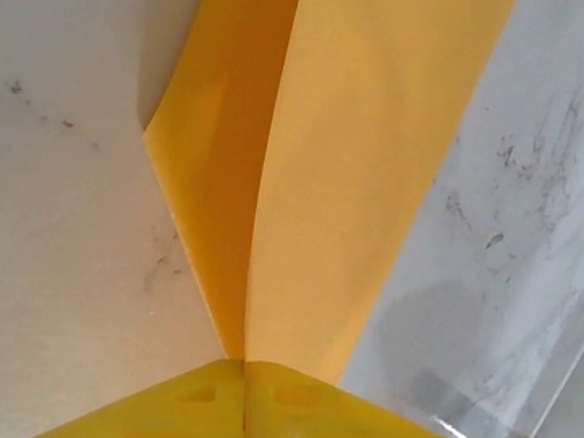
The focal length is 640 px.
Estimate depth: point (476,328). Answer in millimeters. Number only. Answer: 284
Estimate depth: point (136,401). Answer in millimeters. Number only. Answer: 77
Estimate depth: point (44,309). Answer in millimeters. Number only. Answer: 92
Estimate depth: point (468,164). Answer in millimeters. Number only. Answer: 191
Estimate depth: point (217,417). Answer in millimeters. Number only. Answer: 74
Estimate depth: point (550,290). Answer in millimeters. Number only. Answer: 367
